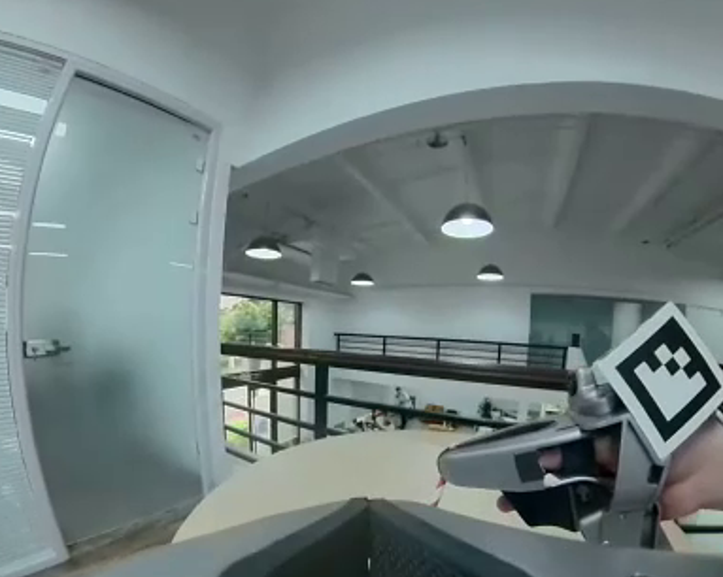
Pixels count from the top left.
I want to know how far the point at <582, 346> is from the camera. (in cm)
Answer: Close to 552.6 cm.
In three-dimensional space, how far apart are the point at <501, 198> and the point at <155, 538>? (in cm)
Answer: About 622.8 cm.
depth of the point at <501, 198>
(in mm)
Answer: The depth is 4946 mm.
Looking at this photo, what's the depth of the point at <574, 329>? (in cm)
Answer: Approximately 565.6 cm.
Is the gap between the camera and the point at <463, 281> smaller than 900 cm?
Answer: Yes.
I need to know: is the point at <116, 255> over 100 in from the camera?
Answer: No.
